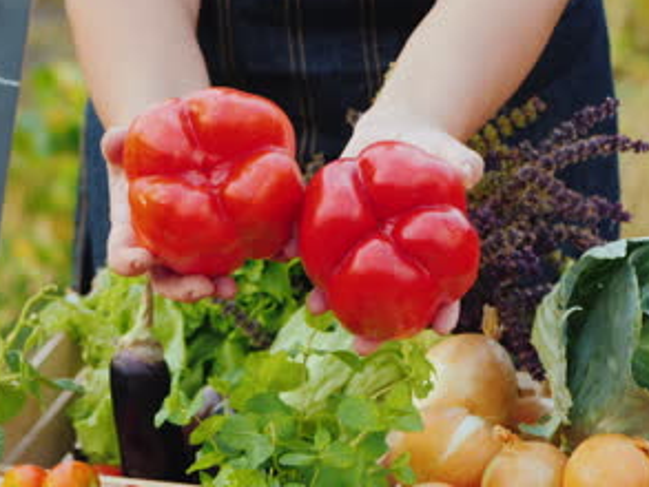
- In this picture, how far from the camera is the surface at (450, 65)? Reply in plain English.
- Close to 111.0 centimeters.
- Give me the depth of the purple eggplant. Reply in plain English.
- Its depth is about 112.9 centimeters.
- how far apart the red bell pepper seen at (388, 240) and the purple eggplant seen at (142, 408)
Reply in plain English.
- Just about 23.4 centimeters.
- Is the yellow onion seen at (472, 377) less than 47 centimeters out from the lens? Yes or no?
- No.
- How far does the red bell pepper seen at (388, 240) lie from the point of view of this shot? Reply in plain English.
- The camera is 96.8 centimeters from the red bell pepper seen at (388, 240).
